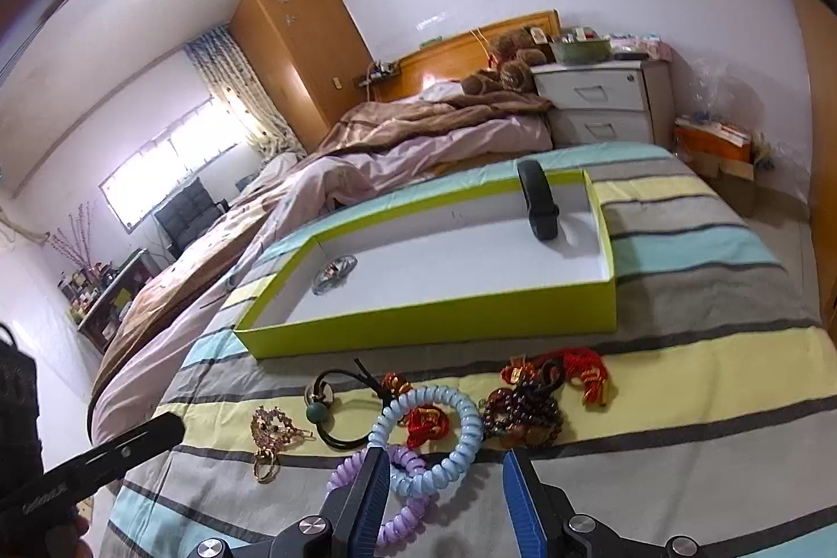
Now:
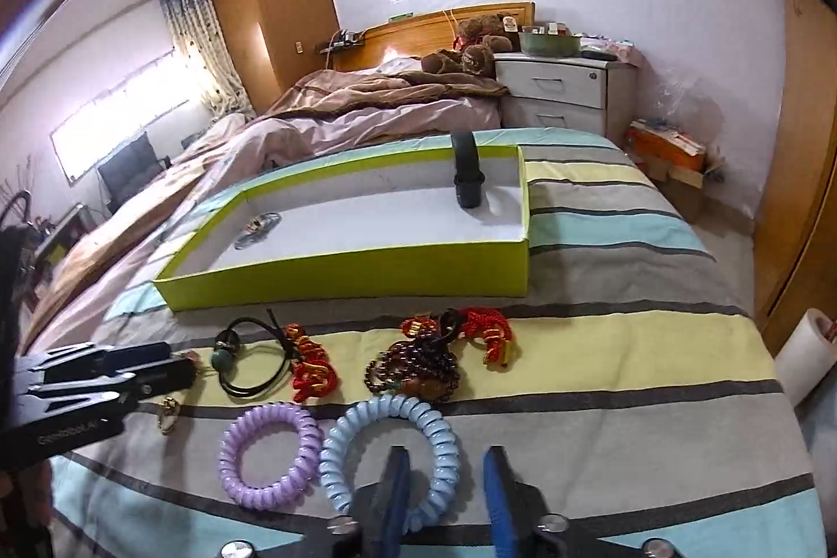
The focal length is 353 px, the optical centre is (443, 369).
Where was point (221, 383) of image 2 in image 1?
[320, 434]
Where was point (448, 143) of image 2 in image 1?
[512, 172]
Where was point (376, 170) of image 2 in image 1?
[446, 207]
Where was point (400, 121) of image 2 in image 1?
[453, 147]
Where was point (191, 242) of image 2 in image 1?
[269, 288]
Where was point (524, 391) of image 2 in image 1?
[623, 430]
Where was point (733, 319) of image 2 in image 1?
[808, 332]
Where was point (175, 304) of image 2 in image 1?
[258, 352]
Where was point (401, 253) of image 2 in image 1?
[492, 299]
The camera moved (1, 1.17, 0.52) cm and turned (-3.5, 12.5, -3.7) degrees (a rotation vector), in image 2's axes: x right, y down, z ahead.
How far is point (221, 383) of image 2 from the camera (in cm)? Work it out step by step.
Same point in image 1: (320, 434)
Lens distortion: too large to triangulate
Depth ≈ 16.7 cm
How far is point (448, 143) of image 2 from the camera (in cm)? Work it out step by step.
Same point in image 1: (512, 172)
Lens distortion: too large to triangulate
Depth ≈ 33.6 cm
